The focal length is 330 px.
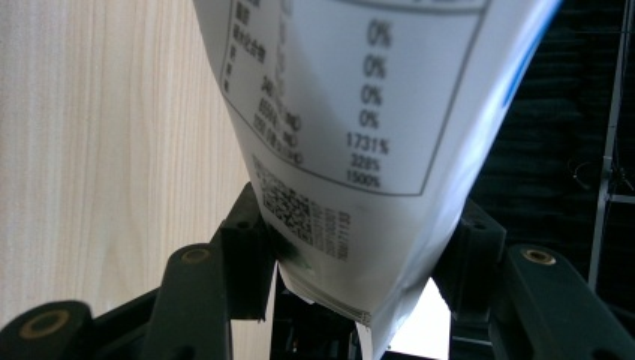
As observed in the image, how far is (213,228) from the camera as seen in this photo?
0.298 metres

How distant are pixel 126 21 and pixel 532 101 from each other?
94.06 inches

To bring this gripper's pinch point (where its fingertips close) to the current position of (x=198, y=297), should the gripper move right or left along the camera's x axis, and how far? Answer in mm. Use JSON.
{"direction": "left", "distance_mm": 30}

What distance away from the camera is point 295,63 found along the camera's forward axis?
0.047 meters

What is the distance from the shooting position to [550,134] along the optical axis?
2010 mm

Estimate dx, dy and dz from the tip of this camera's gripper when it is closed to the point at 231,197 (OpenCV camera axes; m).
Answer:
(-0.096, 0.011, 0.219)

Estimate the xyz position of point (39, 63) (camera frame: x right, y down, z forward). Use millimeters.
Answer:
(-115, -48, 134)

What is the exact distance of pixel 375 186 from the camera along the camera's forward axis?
55 mm

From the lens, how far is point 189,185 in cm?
25.2

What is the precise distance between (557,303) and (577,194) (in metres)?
2.477

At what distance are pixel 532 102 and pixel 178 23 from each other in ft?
7.690

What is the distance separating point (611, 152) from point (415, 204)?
255.0 centimetres

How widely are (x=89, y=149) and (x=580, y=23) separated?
2674 mm

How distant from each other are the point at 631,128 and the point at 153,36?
2.580m

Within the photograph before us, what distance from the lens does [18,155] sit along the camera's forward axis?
12.8 cm

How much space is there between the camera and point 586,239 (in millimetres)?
1976

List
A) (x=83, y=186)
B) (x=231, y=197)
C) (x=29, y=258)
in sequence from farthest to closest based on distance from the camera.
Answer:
(x=231, y=197) > (x=83, y=186) > (x=29, y=258)

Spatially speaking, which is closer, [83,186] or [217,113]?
[83,186]

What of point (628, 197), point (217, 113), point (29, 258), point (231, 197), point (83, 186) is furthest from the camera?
point (628, 197)

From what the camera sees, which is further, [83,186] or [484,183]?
[484,183]

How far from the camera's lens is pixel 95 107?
162 millimetres

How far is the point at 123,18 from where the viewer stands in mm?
175

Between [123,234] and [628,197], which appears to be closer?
[123,234]

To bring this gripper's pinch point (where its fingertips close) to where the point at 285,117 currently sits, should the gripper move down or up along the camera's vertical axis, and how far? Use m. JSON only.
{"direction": "up", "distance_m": 0.017}

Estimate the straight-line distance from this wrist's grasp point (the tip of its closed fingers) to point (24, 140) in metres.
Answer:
0.130

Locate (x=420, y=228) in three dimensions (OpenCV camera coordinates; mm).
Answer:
(19, 9, 61)

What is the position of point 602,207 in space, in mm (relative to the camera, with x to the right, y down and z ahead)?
(1707, 168, 1929)
